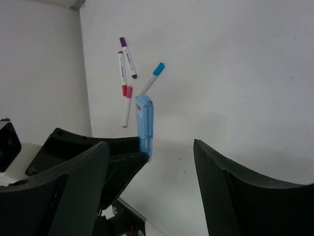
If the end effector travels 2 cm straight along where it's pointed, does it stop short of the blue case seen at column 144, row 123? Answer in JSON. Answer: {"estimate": true}
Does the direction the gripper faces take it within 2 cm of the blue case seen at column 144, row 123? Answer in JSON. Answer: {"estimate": false}
